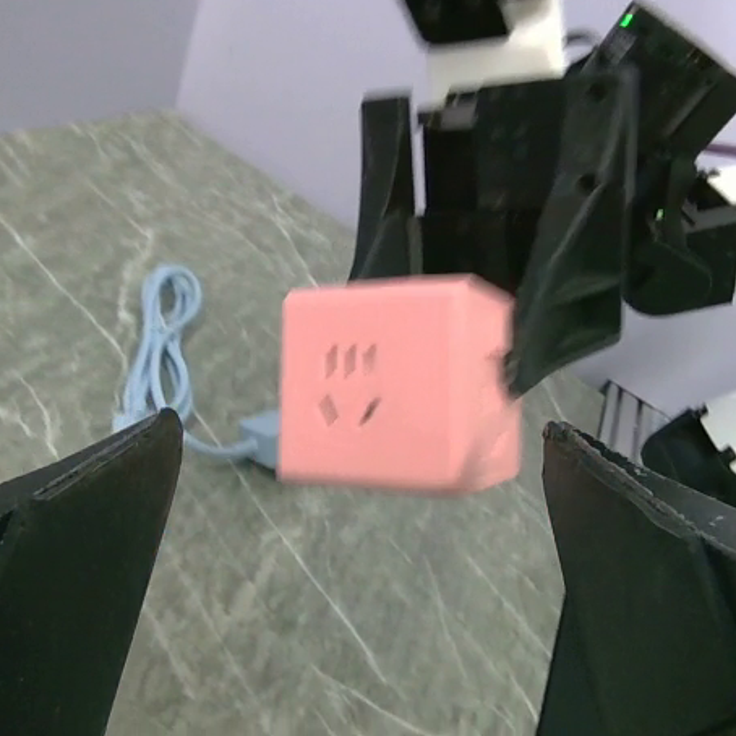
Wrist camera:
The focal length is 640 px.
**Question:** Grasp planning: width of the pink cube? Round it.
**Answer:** about 7 centimetres

